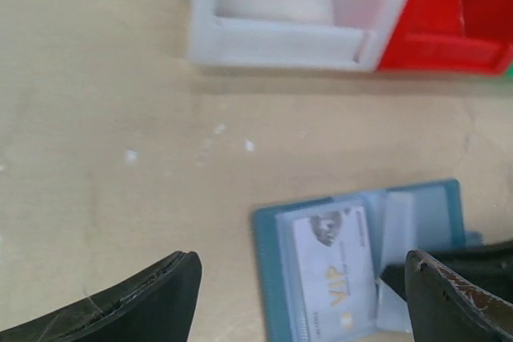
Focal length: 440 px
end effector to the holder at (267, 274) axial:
0.065 m
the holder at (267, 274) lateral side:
left
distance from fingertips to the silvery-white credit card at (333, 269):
0.150 m
